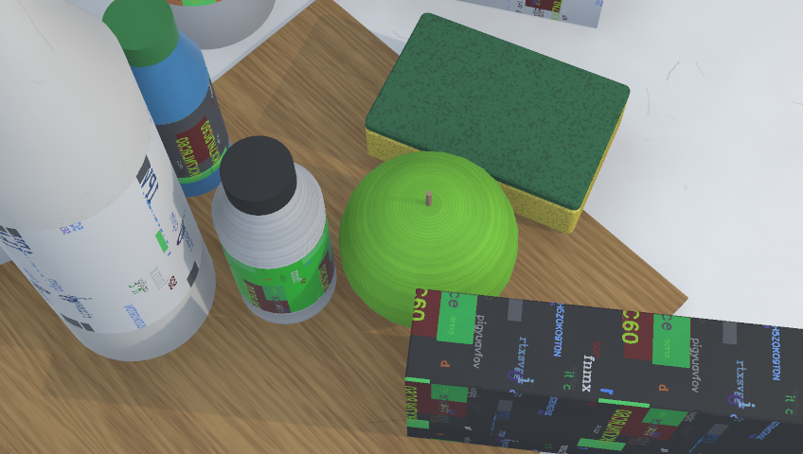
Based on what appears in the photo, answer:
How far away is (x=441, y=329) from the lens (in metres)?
0.460

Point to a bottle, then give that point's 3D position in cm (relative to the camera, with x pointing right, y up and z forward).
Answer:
[173,90], at (-10.0, 6.0, 50.3)

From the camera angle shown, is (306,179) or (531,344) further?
(306,179)

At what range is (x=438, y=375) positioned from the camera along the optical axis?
45.2 cm

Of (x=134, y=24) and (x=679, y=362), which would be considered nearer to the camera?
(x=679, y=362)

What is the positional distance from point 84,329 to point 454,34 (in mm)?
233

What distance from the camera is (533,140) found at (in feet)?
1.830

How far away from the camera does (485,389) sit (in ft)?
1.475

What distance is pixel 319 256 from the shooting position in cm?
51.0

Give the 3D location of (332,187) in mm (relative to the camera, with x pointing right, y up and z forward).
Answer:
(-35, 20, 586)

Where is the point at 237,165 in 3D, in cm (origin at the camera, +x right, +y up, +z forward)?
(-6.6, 2.5, 46.1)

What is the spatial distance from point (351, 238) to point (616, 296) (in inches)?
5.50

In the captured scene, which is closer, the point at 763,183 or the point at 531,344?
the point at 531,344

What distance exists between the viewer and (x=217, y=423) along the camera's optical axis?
1.756 feet

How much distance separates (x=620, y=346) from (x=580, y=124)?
0.473ft

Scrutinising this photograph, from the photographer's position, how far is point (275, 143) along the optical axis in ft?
1.525

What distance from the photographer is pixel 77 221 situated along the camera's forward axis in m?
0.413

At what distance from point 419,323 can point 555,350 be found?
0.055 meters
